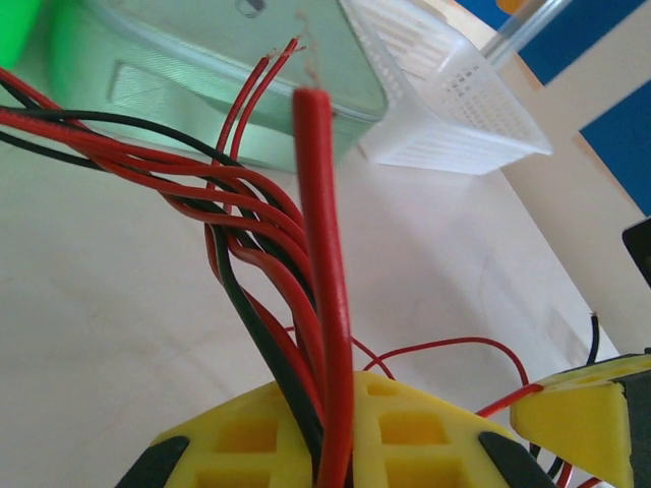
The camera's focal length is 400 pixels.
please estimate depth for point (169,47) -> Its depth is about 0.23 m.
In three-dimensional space, how far apart are point (169,47) and point (450,319)? -> Somewhere around 0.33 m.
Tell me if point (429,221) is nearer to the camera than 0.23 m. -> No.
How much further from the lens than point (101,88) is point (450,319)? -> My estimate is 0.14 m.
